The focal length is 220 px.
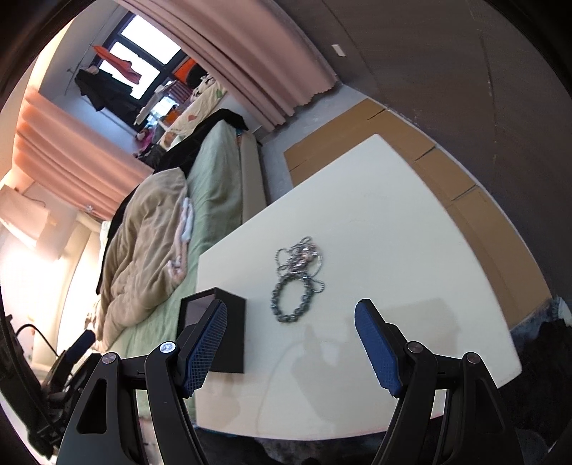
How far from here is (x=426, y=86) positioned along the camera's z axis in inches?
19.02

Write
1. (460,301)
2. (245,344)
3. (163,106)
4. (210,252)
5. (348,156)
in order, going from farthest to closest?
(163,106), (210,252), (348,156), (245,344), (460,301)

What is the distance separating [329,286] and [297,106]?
1.846 meters

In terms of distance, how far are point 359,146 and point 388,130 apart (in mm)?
797

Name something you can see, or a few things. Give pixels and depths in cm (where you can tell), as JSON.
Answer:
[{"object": "grey bracelet", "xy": [291, 302]}, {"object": "box", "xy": [234, 331], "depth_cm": 28.4}]

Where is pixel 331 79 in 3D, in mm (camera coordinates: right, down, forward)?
(320, -1250, 1290)

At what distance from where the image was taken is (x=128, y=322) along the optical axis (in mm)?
580

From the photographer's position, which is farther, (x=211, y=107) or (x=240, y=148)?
(x=211, y=107)

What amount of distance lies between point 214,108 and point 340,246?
67.21 inches

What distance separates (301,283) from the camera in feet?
0.913

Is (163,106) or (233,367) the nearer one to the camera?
(233,367)

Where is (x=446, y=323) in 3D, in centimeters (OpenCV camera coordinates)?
(13.9, 6.8, 15.0)

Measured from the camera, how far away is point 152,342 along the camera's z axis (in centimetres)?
47.8

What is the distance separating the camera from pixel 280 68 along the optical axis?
117.6 centimetres

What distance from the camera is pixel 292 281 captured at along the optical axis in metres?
0.289

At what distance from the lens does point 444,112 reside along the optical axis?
495 millimetres

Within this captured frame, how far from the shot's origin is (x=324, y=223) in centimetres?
29.8

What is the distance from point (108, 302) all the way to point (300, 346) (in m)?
1.116
